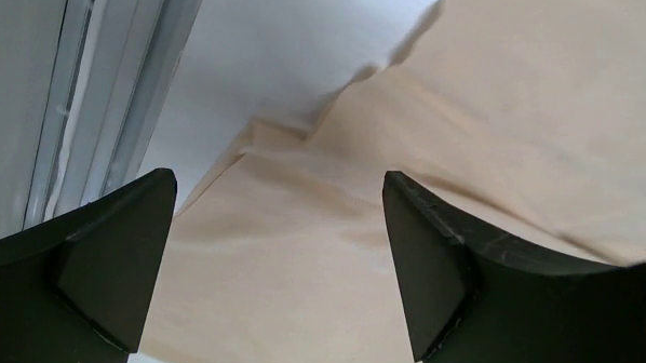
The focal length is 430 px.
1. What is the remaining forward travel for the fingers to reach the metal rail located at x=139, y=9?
8 centimeters
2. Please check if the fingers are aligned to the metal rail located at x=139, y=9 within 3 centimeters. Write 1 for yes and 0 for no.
0
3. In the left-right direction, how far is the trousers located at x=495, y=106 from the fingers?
10 centimeters to the right
